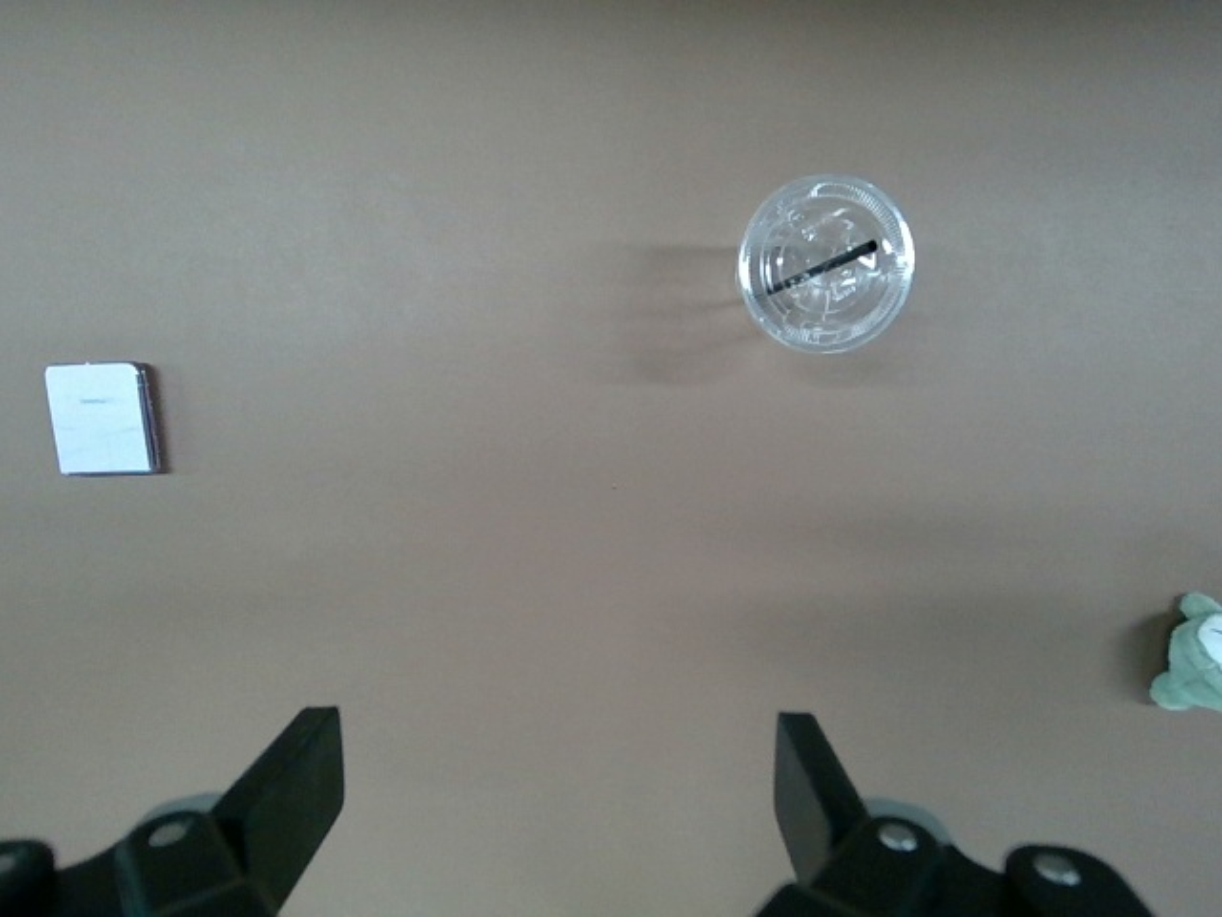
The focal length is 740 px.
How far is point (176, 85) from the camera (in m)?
0.54
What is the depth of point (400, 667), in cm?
60.6
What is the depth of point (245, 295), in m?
0.56
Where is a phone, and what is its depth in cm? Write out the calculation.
Position in the image: (102, 419)
Endpoints: (97, 364), (108, 474)
Size in pixels = sqrt((108 - 97)^2 + (474 - 364)^2) = 111 px
Actual size ≈ 8.5 cm
Distance = focal length * actual size / size in pixels = 740 * 8.5 / 111 = 56.7 cm
